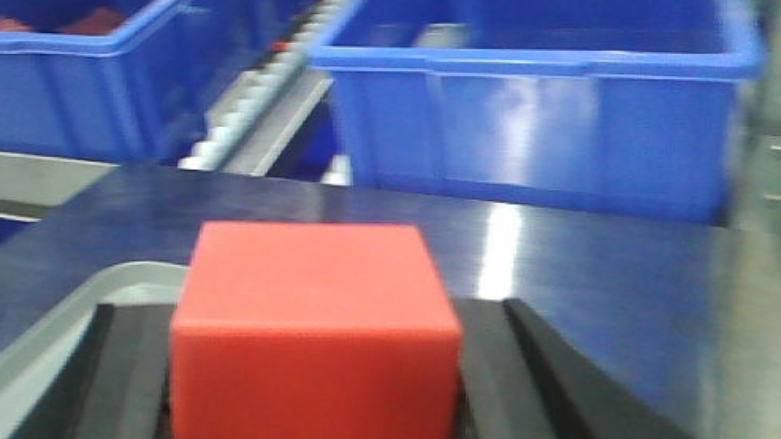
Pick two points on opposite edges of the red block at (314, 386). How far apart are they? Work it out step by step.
Actual size ≈ 3.2 cm
Edge pixels: (170, 383), (458, 389)
Size in pixels = √((458 - 170)² + (389 - 383)²) = 288 px
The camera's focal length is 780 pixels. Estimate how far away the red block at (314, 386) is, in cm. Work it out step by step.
Depth = focal length × actual size / size in pixels = 780 × 3.2 / 288 = 8.7 cm
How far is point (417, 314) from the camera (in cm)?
9.0
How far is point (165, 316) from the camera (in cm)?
10.5
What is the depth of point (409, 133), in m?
0.701
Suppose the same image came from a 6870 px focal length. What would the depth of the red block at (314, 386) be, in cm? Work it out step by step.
Depth = focal length × actual size / size in pixels = 6870 × 3.2 / 288 = 76.3 cm
